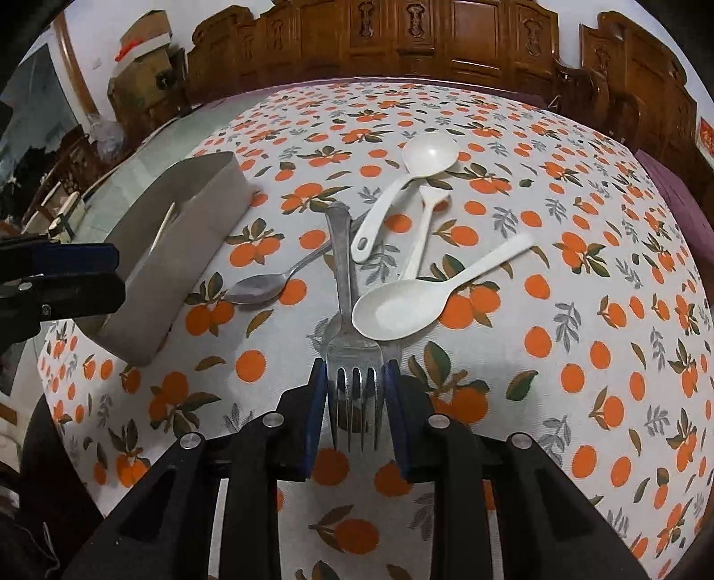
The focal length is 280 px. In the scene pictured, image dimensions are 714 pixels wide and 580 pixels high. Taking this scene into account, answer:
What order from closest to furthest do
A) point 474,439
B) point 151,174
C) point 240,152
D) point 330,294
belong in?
point 474,439 < point 330,294 < point 240,152 < point 151,174

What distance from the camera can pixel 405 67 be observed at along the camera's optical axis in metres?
0.831

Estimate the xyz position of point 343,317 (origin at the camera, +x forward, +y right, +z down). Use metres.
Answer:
(0.167, -0.007, 0.010)

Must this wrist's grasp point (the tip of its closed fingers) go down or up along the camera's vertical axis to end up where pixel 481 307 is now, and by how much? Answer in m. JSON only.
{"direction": "up", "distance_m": 0.033}

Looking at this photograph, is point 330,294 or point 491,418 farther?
point 330,294

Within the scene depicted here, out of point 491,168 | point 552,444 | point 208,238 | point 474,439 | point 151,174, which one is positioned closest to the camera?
point 474,439

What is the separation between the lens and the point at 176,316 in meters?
0.188

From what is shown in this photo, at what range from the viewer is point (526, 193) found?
0.697ft

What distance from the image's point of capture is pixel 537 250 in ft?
0.576

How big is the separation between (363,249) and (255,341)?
0.096 meters

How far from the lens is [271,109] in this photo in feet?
1.464

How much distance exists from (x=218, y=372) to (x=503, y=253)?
21.2cm

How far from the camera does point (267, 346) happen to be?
16.5 cm

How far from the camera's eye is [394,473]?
11.7 cm

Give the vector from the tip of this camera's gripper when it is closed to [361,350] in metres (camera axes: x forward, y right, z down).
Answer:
(0.021, 0.002, -0.009)

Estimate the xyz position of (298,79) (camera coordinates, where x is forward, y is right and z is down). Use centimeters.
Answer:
(102.6, -28.6, -111.5)

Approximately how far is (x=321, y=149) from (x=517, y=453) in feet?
1.109

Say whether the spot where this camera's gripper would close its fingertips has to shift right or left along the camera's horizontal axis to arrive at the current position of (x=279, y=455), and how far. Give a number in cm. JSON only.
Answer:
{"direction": "left", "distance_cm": 2.2}

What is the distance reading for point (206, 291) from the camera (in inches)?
7.76

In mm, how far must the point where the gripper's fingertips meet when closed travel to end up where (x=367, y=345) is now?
26

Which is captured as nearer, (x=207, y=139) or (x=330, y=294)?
(x=330, y=294)

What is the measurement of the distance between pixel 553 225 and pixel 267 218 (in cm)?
25.5

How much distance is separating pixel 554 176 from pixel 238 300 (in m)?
0.343

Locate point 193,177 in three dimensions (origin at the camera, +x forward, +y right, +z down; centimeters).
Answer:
(25.6, -18.9, -14.4)

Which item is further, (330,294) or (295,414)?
(330,294)

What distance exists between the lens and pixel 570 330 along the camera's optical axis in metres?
0.139

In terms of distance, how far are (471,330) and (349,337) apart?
0.072 meters
